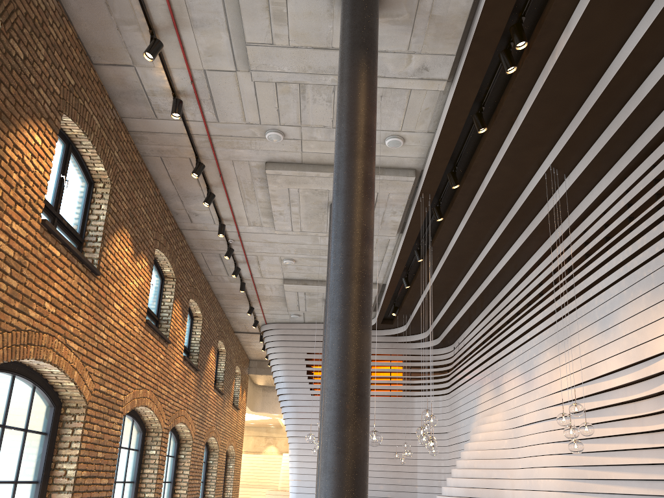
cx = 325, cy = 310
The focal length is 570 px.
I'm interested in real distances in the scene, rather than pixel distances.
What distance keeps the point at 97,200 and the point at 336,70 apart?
3604 mm

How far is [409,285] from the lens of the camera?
12957mm

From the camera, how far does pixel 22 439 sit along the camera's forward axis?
6458 millimetres

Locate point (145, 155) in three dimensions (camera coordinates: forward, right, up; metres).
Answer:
(8.89, -2.80, 2.41)

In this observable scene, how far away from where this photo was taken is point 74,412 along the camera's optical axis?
726 centimetres

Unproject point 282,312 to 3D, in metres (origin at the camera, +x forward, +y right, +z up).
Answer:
(16.86, -1.27, -0.06)

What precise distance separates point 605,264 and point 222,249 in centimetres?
776

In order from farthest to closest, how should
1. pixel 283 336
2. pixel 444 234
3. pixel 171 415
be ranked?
pixel 283 336, pixel 171 415, pixel 444 234

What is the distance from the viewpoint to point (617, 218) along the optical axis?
24.4ft

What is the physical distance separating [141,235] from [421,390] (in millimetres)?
10379

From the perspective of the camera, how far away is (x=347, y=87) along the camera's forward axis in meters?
5.21

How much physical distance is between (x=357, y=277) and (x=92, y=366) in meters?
4.41

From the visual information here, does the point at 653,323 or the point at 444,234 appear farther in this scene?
the point at 444,234

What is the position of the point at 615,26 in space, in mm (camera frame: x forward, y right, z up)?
(5551, 2819, 2757)

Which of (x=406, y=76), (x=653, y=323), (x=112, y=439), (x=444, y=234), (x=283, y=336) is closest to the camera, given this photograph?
(x=653, y=323)

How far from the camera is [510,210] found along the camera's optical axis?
30.3ft

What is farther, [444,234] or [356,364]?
[444,234]

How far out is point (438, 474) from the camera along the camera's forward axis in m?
15.8

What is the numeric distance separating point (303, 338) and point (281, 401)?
2.10 m

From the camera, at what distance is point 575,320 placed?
8145 millimetres

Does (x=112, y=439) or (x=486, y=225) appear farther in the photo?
(x=486, y=225)

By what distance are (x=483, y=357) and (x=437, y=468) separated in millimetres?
4602

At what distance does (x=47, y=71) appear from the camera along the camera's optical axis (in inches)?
231
